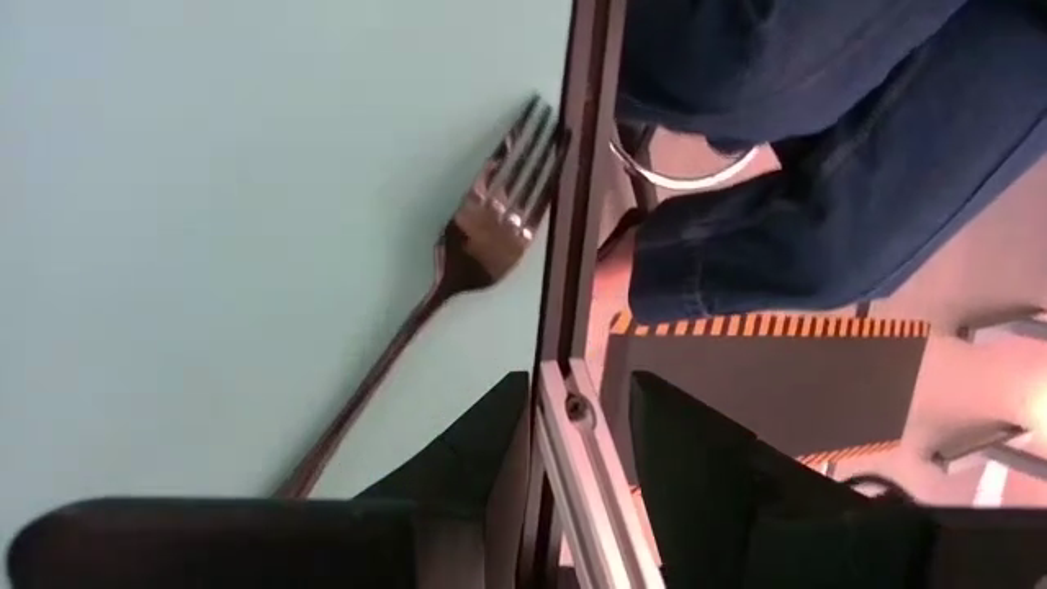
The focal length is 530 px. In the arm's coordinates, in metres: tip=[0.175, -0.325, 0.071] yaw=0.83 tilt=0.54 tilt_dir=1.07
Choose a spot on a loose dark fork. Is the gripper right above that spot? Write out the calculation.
Loose dark fork: pixel (475, 246)
Going straight down, the gripper lands at: (441, 313)
Error right in the picture ≈ 0.009 m
Error up in the picture ≈ 0.022 m
Picture right, in the arm's axes = (cos(yaw), sin(yaw)) = (cos(0.83), sin(0.83)) = (0.675, 0.738)
Picture up, in the arm's axes = (-sin(yaw), cos(yaw)) = (-0.738, 0.675)
Move = error right × picture right + error up × picture up = 0.009 × (0.675, 0.738) + 0.022 × (-0.738, 0.675) = (-0.010, 0.021) m
New position = tip + move = (0.175, -0.325) + (-0.010, 0.021) = (0.165, -0.304) m
Distance to move = √((-0.010)² + 0.021²) = 0.023 m
Lined up (within 0.02 m)? 0.023 ≥ 0.02, so no
